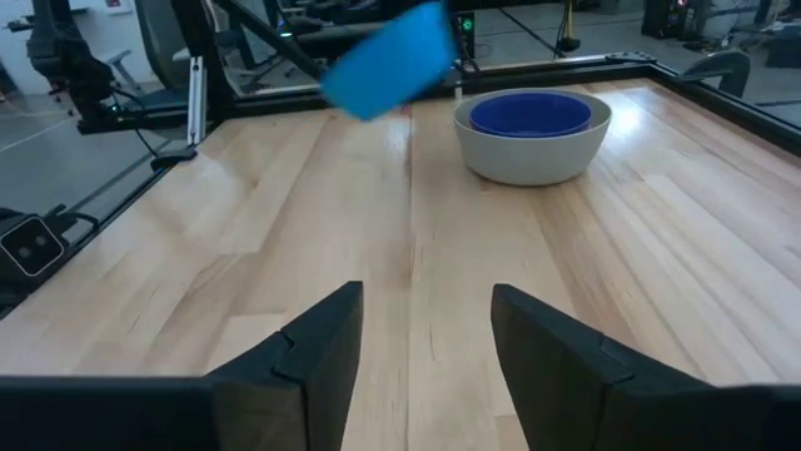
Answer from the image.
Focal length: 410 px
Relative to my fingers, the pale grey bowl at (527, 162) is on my right.
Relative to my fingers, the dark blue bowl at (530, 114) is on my right.
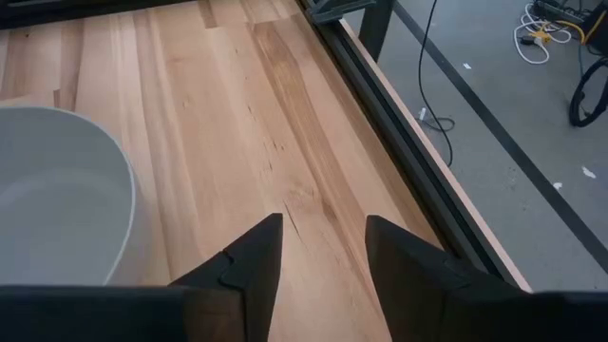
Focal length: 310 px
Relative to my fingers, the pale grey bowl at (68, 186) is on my left.
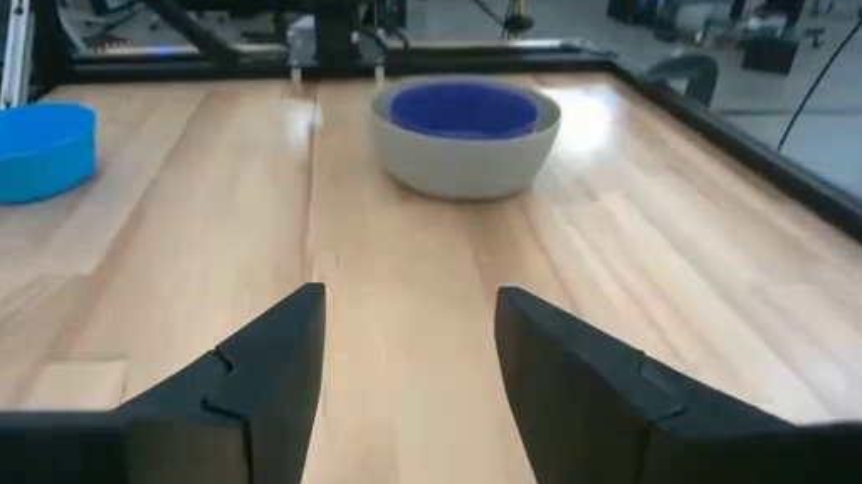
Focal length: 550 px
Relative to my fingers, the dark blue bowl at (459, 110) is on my right.
